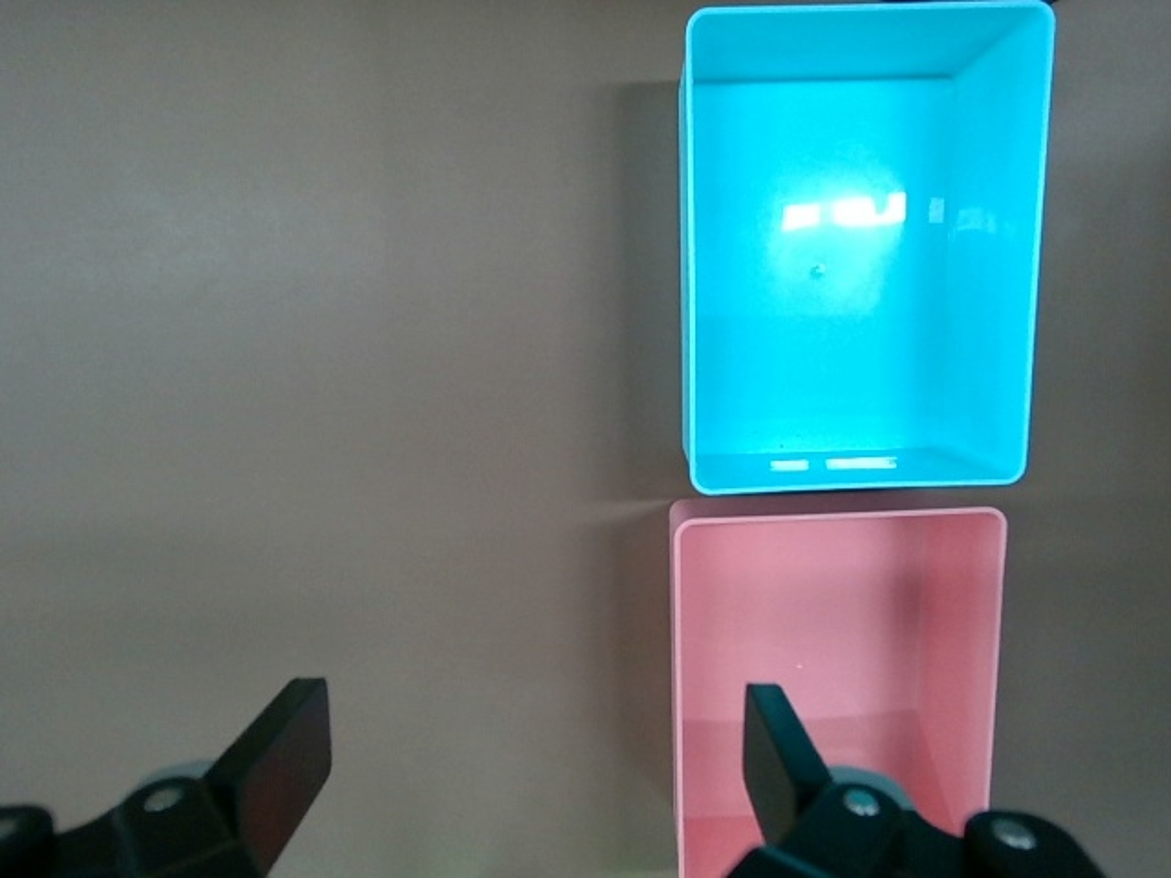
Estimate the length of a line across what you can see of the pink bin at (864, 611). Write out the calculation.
Physical size: about 25.3 cm
Edges: (674, 688), (994, 688)
Apparent size = 994 - 674 = 320 px
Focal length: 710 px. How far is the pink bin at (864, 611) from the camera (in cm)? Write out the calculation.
Distance = focal length * physical size / apparent size = 710 * 25.3 / 320 = 56.1 cm
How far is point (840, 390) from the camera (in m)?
0.589
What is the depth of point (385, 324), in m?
0.574
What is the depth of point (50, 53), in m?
0.541
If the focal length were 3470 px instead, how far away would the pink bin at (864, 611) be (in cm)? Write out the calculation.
Distance = focal length * physical size / apparent size = 3470 * 25.3 / 320 = 274.3 cm
